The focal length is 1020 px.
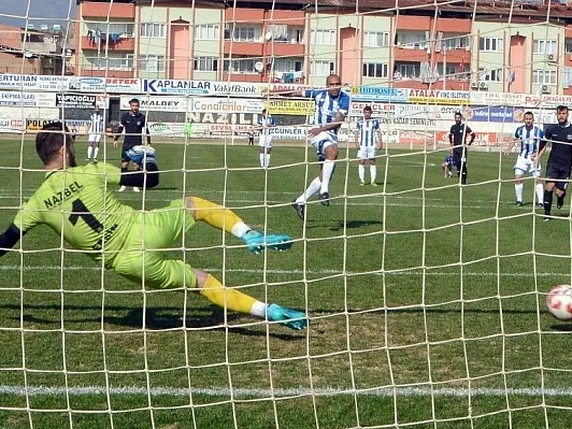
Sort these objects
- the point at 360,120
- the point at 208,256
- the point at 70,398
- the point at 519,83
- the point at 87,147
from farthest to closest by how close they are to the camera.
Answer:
the point at 87,147 > the point at 208,256 > the point at 360,120 > the point at 519,83 > the point at 70,398

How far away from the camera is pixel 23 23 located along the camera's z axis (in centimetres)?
589

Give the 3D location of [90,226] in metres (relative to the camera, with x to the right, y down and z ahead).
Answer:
(-1.28, 0.08, 6.72)

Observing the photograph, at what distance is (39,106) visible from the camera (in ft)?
22.9

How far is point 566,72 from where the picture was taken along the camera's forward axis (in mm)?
6336

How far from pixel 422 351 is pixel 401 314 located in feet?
3.68

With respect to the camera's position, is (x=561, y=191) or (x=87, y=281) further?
(x=561, y=191)

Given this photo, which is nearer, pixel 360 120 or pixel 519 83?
pixel 519 83

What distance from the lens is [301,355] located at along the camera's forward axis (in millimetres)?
6750

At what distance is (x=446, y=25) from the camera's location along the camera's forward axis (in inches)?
260

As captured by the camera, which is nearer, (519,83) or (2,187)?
(519,83)

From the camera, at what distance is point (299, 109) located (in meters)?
10.1

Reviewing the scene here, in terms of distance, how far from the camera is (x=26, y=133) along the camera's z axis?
653 cm

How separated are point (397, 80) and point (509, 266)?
4.66m

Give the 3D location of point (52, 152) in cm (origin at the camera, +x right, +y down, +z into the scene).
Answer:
(-155, -41, 677)

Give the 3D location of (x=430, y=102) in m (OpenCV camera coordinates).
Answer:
(1.13, -0.87, 7.98)

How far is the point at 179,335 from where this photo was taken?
23.6 ft

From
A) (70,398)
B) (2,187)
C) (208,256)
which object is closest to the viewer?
(70,398)

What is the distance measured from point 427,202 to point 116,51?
13.0m

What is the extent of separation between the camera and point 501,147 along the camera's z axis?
24.8ft

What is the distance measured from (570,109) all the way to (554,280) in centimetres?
355

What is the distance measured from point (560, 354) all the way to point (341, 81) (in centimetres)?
281

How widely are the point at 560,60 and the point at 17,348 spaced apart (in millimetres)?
3944
